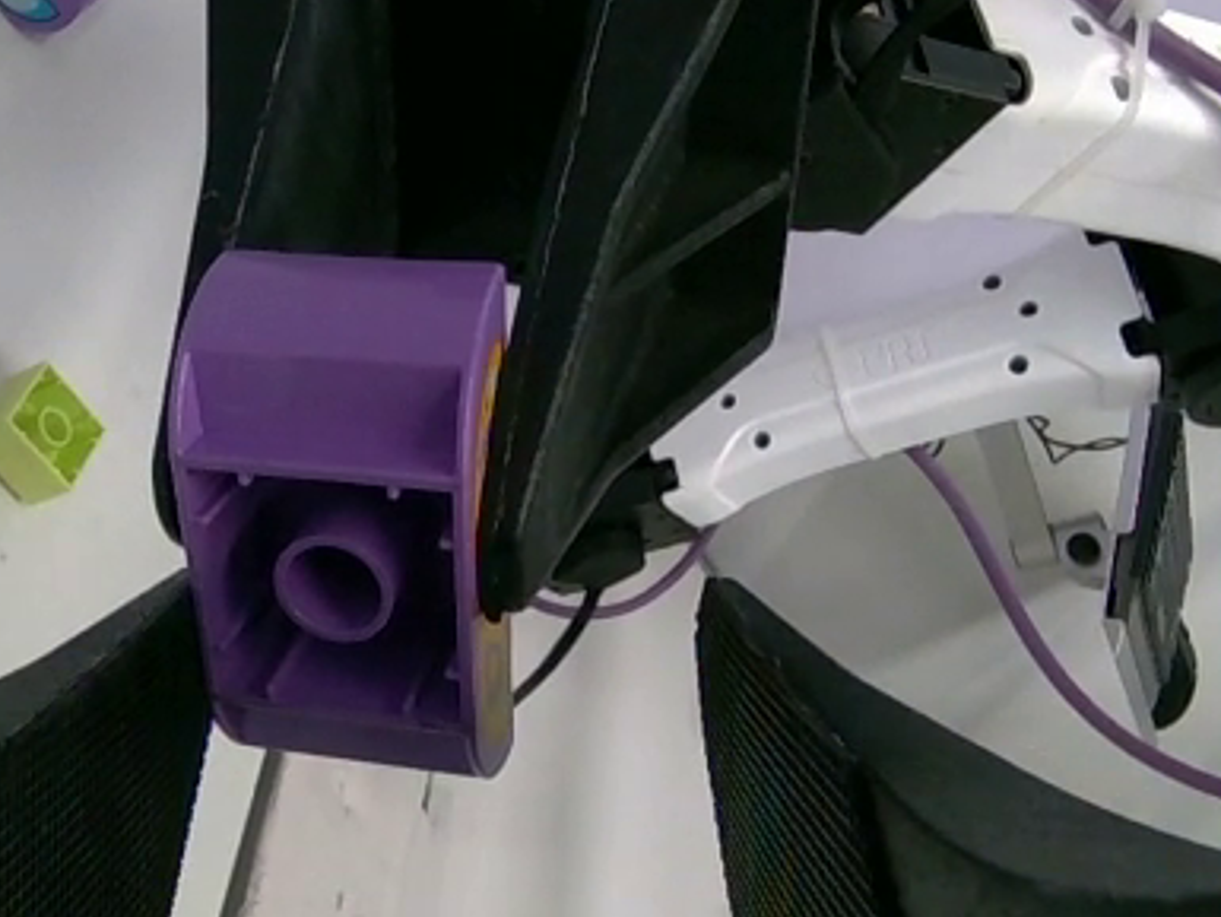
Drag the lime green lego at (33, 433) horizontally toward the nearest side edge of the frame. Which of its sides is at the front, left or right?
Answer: Left.
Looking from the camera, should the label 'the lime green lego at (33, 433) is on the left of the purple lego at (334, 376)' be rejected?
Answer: No.
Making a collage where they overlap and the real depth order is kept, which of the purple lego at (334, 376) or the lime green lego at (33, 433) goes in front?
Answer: The purple lego.
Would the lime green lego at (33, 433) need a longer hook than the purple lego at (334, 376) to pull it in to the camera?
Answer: Yes.
